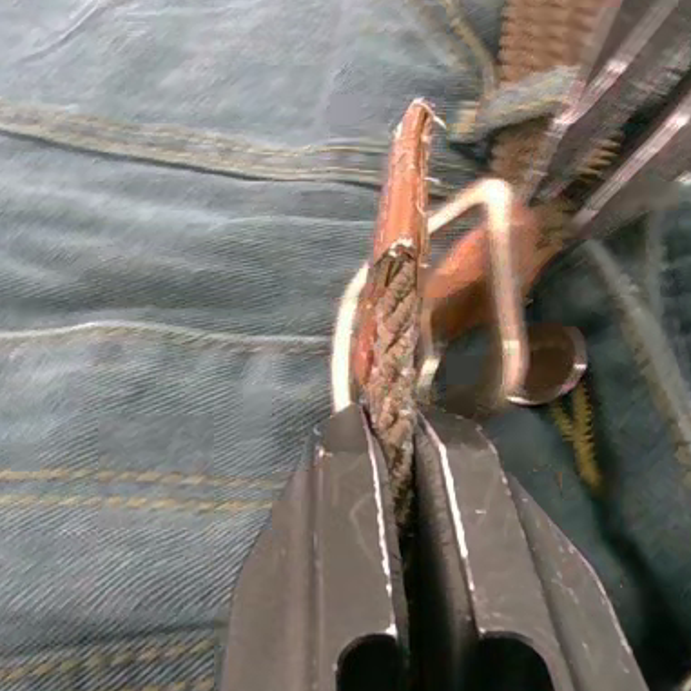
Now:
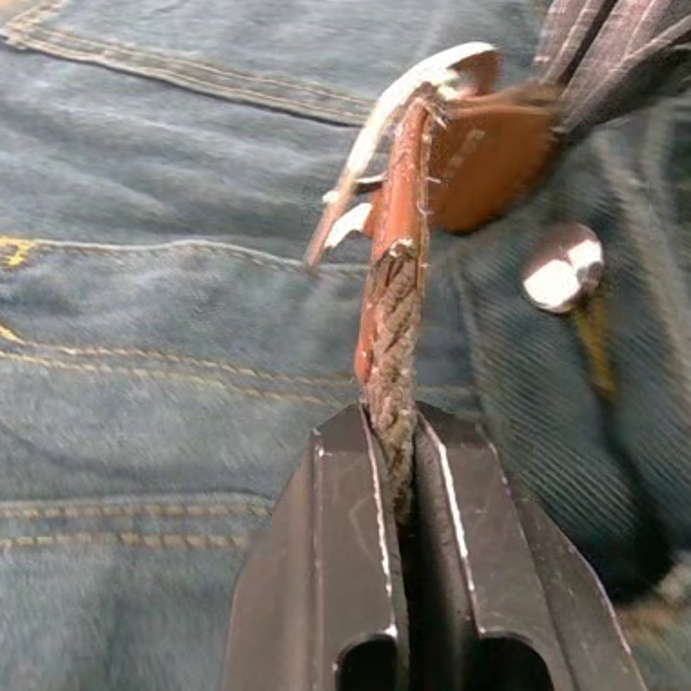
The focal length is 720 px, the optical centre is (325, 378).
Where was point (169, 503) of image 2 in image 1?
[113, 651]
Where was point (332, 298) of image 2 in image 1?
[278, 379]
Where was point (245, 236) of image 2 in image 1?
[160, 308]
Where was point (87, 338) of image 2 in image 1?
out of view
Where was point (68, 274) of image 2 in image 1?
out of view
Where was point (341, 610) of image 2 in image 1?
on the gripper
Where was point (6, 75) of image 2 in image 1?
out of view
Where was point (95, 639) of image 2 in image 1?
out of view
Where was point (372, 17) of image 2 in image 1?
[266, 61]
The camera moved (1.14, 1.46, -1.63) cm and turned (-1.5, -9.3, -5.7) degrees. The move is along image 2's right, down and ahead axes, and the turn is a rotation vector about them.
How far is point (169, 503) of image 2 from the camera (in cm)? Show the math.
In image 1: (113, 651)
Lens distortion: small
Corrected for the turn = (113, 651) rotated by (1.5, 9.3, 5.7) degrees = (213, 605)
Parallax in y = 605 - 503 = 102 px
Pixels from centre = 605 - 378 = 227 px
Depth = (focal length · move down - pixels from centre · move ahead) / parallax = (720 · 1.46 - 227 · (-1.63)) / 102 = (1051.2 - (-370.01)) / 102 = 1421.21 / 102 = 13.9 cm
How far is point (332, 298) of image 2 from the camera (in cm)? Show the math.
In image 1: (278, 379)
Lens distortion: small
Corrected for the turn = (278, 379) rotated by (1.5, 9.3, 5.7) degrees = (396, 361)
Parallax in x = 396 - 332 = 64 px
Pixels from centre = 396 - 325 = 71 px
Depth = (focal length · move right - pixels from centre · move ahead) / parallax = (720 · 1.14 - 71 · (-1.63)) / 64 = (820.8 - (-115.73)) / 64 = 936.53 / 64 = 14.6 cm
